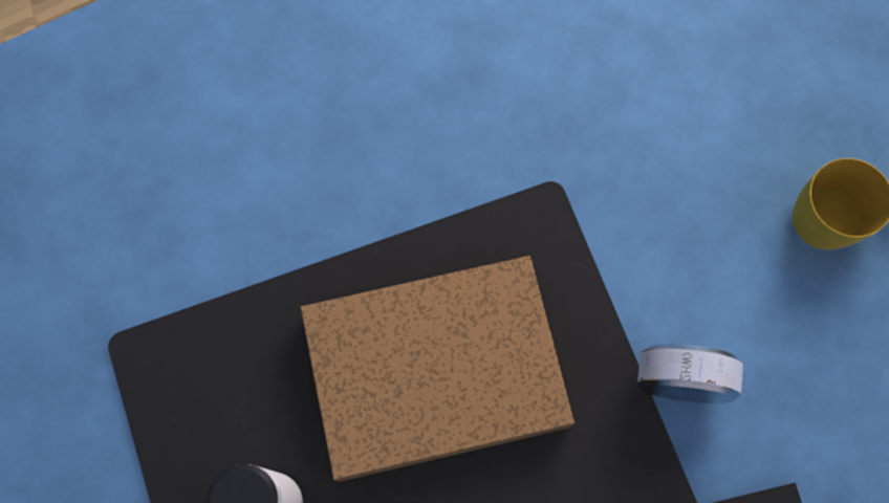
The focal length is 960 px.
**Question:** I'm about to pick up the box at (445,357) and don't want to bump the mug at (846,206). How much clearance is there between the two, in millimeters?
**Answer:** 248

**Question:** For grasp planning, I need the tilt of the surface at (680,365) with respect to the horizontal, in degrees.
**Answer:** 23

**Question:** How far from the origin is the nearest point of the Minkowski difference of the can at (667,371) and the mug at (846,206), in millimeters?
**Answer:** 141

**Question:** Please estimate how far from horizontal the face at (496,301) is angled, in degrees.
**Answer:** 0

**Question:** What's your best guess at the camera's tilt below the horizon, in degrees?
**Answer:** 74

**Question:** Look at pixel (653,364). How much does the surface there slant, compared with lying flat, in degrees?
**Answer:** 58

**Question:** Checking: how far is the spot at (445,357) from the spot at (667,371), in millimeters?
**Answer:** 186

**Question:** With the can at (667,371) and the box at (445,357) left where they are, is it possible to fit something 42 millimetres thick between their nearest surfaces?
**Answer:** Yes

